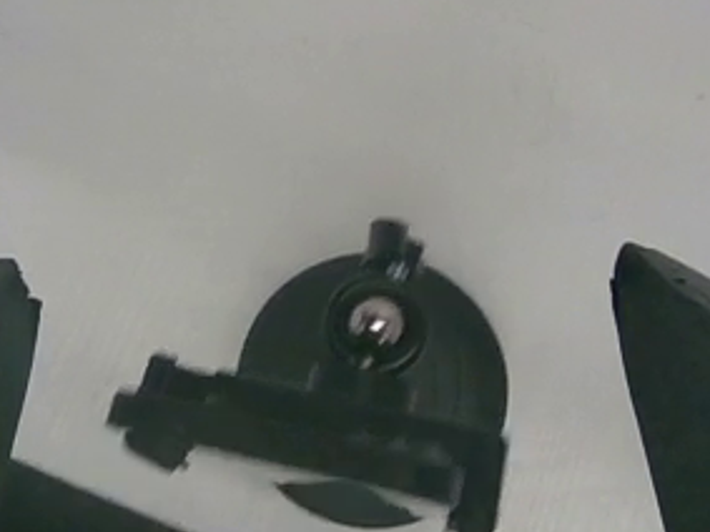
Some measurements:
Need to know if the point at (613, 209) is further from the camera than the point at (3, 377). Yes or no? Yes
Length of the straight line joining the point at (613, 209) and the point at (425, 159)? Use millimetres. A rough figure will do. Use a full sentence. Measured in 3D, the distance from the point at (613, 209) to the point at (425, 159) is 87 millimeters.
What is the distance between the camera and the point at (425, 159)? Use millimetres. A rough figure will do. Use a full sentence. The depth of the point at (425, 159) is 444 millimeters.
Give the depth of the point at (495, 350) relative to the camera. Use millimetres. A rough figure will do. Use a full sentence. Measured from the camera, the point at (495, 350) is 413 millimeters away.
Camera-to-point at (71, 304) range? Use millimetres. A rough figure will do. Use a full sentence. The image puts the point at (71, 304) at a depth of 428 millimeters.
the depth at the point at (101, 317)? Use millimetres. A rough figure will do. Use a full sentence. By my estimate, the point at (101, 317) is 427 millimeters from the camera.
